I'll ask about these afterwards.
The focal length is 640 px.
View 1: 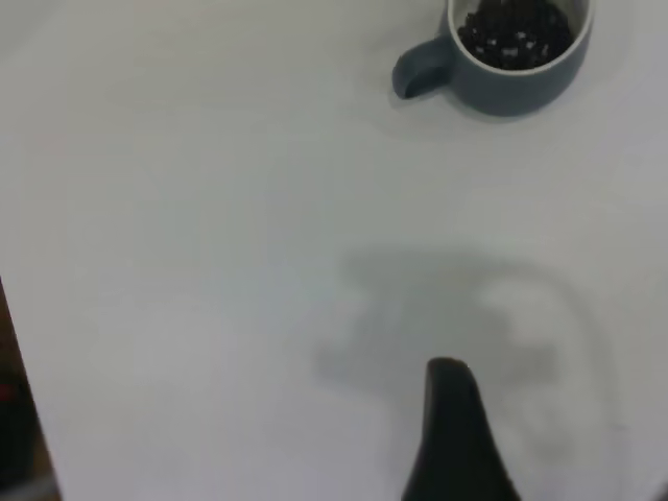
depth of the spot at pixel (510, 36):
40.1 cm
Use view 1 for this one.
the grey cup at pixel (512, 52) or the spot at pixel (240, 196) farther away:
The spot at pixel (240, 196)
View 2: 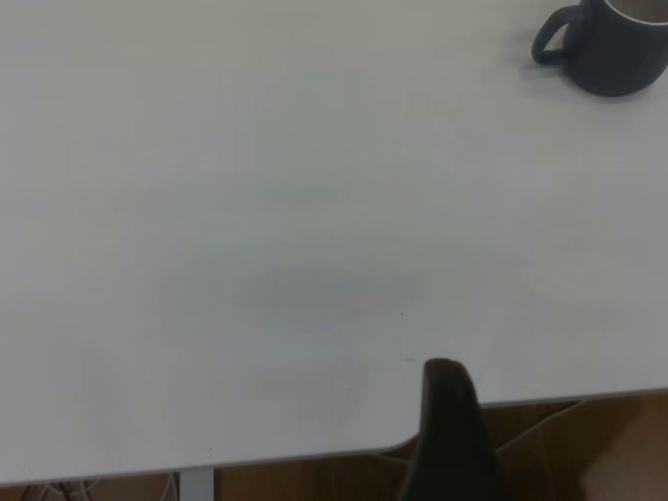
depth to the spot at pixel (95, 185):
52.5 cm
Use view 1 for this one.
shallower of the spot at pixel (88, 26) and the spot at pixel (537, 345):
The spot at pixel (537, 345)
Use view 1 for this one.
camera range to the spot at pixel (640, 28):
43.7 cm
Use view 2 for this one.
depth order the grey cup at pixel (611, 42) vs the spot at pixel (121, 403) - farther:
The grey cup at pixel (611, 42)
